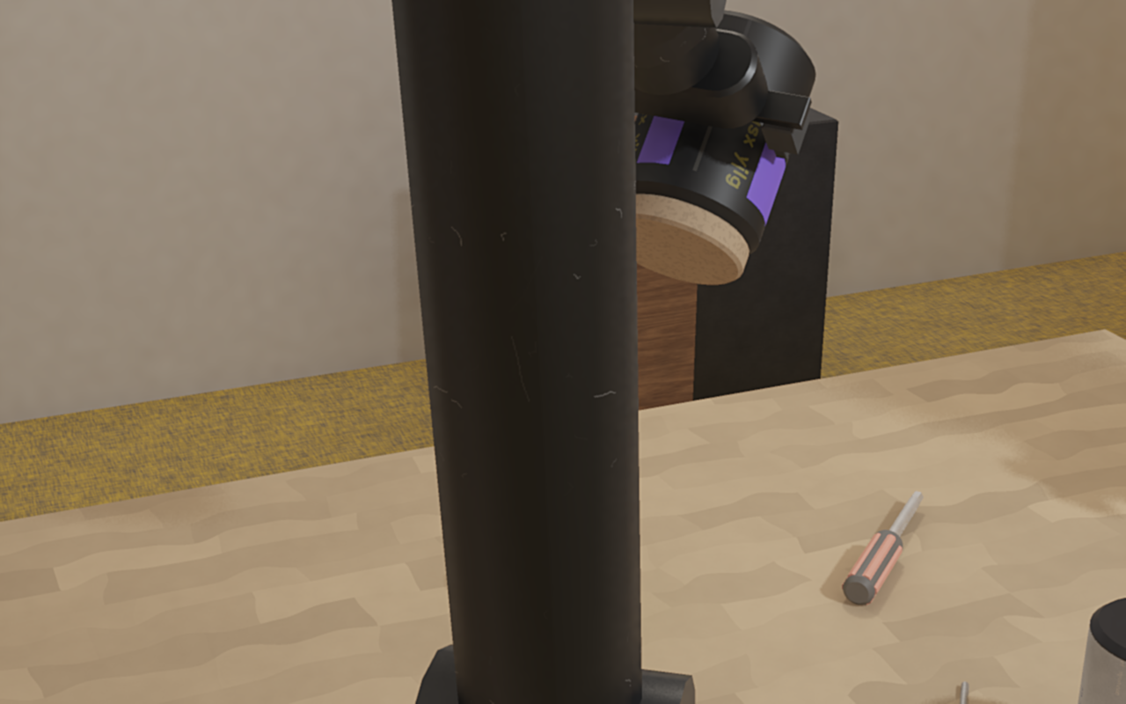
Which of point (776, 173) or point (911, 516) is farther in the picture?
point (911, 516)

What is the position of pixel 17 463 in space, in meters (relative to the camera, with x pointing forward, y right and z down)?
(3.354, -1.089, 0.222)

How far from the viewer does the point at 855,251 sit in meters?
4.234

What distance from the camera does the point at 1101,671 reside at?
895 mm

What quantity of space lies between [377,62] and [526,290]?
10.330ft

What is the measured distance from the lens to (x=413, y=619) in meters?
1.113

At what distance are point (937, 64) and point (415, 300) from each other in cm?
142.3

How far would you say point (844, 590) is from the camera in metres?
1.130

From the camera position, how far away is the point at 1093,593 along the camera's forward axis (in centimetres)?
114.8

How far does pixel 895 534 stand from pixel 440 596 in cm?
32.1

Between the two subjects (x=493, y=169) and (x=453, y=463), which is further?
(x=453, y=463)

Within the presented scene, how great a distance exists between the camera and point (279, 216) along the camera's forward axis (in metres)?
3.603

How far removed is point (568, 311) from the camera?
505 millimetres

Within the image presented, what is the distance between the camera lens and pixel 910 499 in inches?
48.85

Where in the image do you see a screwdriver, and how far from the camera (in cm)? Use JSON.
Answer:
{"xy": [879, 558], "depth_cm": 114.5}

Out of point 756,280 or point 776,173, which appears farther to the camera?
point 756,280

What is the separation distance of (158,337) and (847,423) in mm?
2456

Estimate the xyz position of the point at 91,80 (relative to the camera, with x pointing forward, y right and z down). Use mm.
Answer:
(3347, -938, -540)
